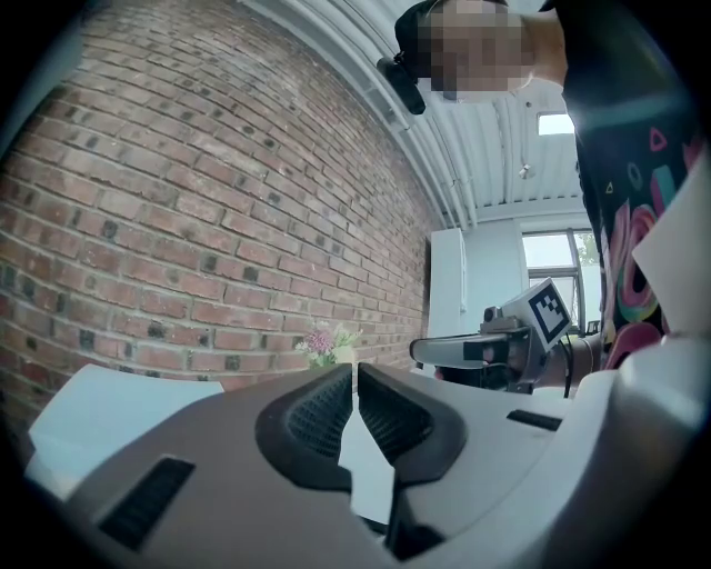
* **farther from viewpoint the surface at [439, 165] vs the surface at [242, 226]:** the surface at [439, 165]
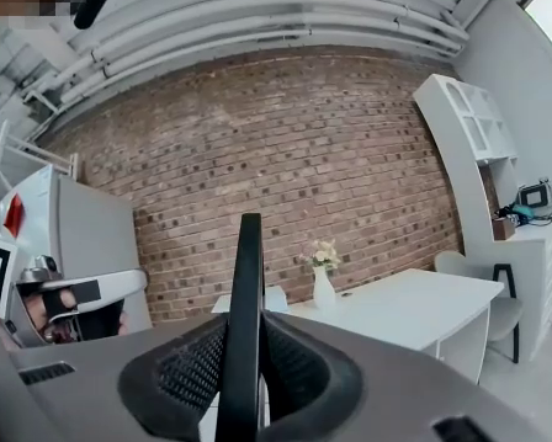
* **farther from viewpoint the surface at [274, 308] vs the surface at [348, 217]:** the surface at [348, 217]
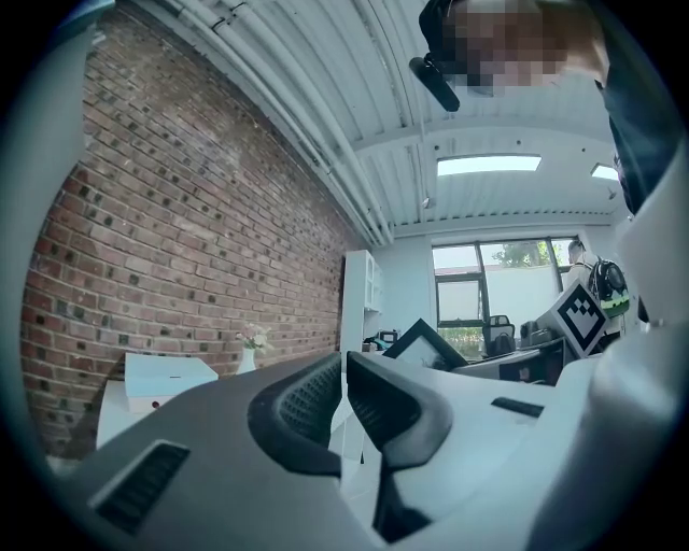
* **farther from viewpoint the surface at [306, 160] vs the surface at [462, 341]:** the surface at [462, 341]
